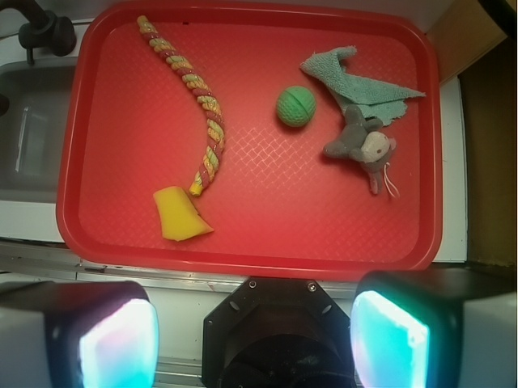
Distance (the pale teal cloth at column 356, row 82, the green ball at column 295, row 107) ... 0.080 meters
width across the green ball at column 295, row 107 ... 0.039 meters
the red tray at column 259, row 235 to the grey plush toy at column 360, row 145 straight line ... 0.136 meters
